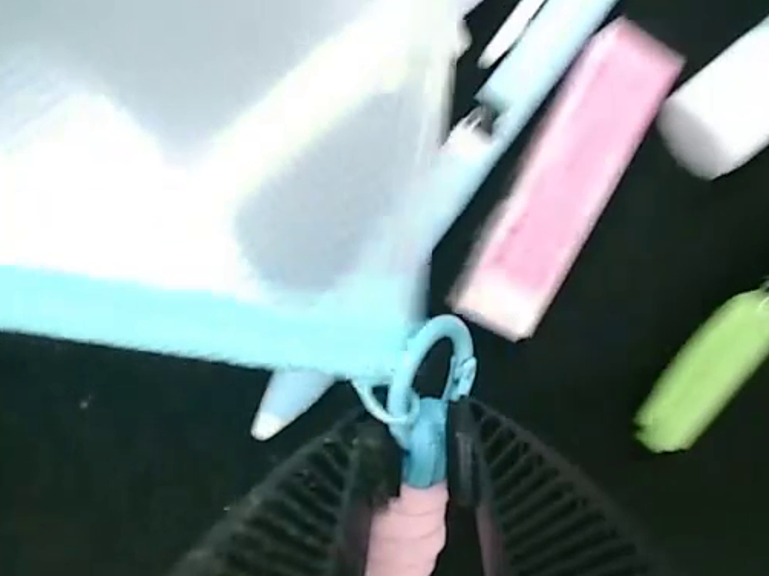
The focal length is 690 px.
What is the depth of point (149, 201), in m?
0.140
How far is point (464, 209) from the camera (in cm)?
15.4
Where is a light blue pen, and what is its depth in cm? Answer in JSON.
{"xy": [558, 40], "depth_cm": 14.2}
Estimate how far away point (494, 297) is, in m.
0.145
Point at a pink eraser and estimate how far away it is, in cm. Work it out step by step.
Position in the image: (566, 178)
Opposite edges: (526, 157), (607, 202)
Size in pixels = √((607 - 526)² + (202 - 157)²) = 93 px
True size ≈ 1.9 cm
Depth = focal length · true size / size in pixels = 690 · 1.9 / 93 = 14.1 cm
